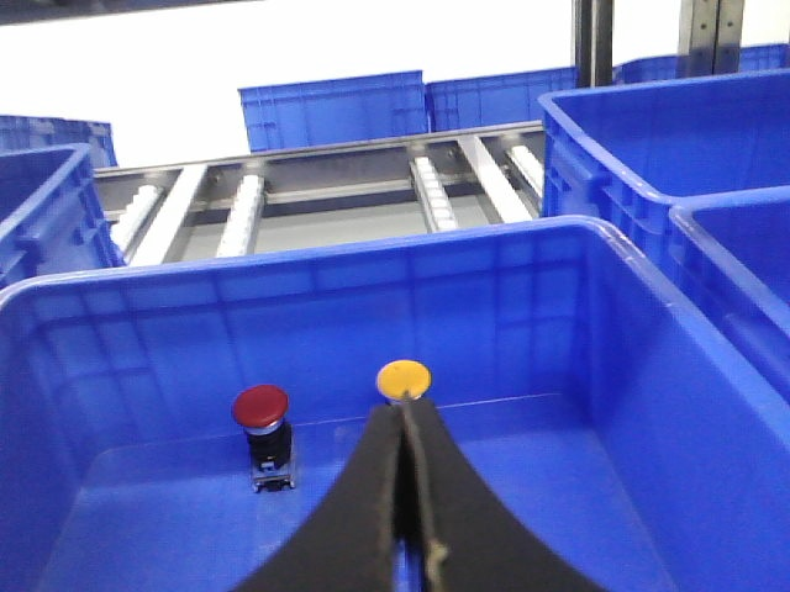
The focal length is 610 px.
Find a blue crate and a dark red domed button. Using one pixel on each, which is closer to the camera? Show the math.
Blue crate: pixel (365, 107), depth ~ 144.8 cm
Dark red domed button: pixel (262, 406), depth ~ 42.4 cm
Comparison: 42.4 < 144.8
Closer: dark red domed button
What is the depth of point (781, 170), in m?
0.785
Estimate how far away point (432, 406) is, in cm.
11.5
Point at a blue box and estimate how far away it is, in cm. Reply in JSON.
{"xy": [53, 225], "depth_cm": 58.4}
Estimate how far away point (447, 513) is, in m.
0.076
